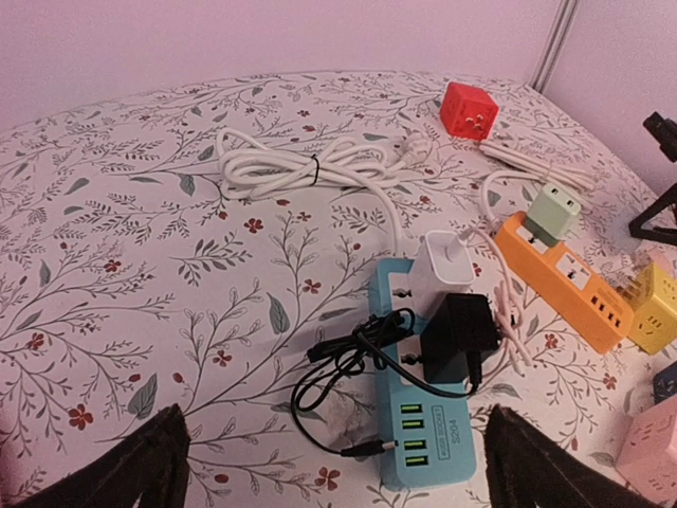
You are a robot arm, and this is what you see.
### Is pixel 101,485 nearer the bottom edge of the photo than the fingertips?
Yep.

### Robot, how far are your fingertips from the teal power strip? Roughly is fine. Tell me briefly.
0.11 m away.

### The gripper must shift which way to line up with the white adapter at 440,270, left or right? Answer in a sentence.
I'd say right.

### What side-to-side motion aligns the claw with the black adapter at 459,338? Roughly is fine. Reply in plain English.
0.06 m right to line up with the black adapter at 459,338.

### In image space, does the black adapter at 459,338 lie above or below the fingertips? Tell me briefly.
The black adapter at 459,338 appears above the fingertips in the photo.

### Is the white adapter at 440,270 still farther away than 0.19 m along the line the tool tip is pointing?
Nope

